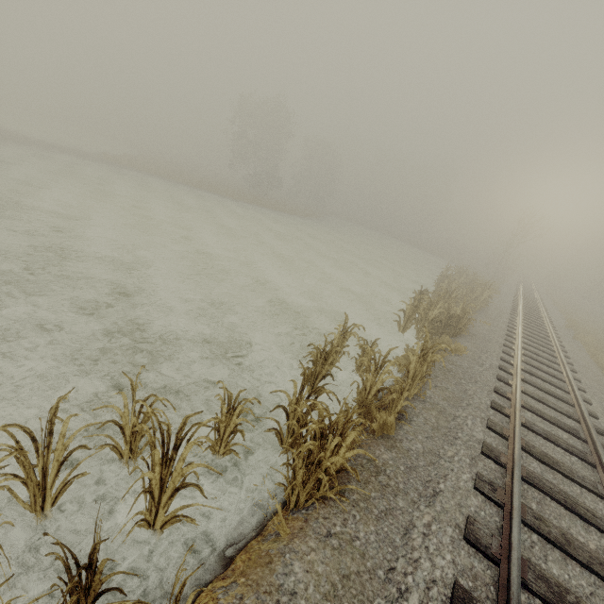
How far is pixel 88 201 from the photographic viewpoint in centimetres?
1570

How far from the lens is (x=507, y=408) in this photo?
6949mm

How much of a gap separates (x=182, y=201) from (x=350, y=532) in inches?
993

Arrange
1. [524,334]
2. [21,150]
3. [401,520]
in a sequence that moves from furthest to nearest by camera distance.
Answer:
[21,150], [524,334], [401,520]

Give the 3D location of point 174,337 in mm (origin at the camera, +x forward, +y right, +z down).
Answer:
(7238, -3065, 848)

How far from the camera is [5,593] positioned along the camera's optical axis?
2.80 m

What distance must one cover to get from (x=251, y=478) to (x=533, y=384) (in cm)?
862

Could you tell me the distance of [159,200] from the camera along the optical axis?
2167 cm

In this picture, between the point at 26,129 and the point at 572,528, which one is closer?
the point at 572,528

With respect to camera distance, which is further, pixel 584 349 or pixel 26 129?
pixel 26 129

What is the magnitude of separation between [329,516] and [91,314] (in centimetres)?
666

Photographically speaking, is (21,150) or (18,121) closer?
(21,150)

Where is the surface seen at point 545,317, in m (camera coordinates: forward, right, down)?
(20.30, 16.33, 1.05)

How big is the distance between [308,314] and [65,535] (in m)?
8.51

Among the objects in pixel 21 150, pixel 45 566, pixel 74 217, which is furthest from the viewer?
pixel 21 150

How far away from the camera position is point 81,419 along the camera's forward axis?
4594 mm

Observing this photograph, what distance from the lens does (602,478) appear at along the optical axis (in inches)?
219

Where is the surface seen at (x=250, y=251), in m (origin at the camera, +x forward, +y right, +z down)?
(16.75, -2.85, -2.80)

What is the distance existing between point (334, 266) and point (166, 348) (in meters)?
14.3
